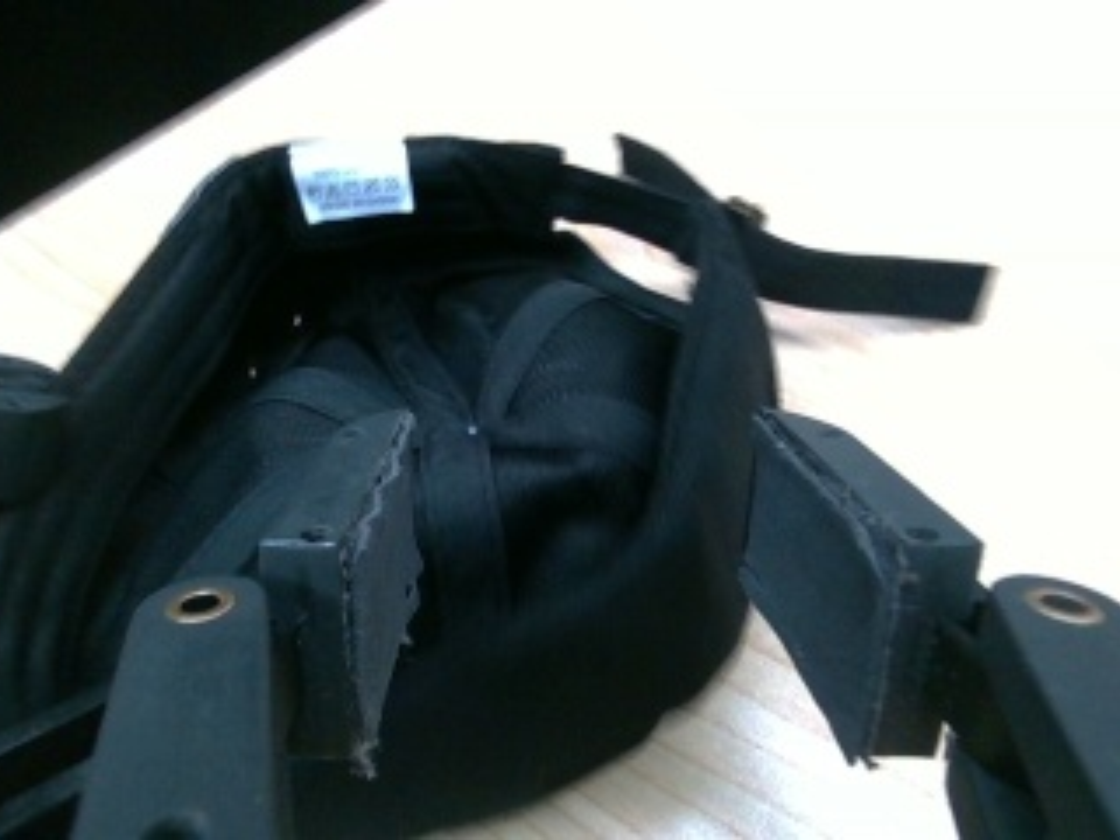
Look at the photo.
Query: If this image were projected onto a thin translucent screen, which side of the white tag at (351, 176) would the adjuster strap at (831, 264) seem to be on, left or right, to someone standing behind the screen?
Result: Left
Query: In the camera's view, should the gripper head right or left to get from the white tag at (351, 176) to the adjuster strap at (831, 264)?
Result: Right
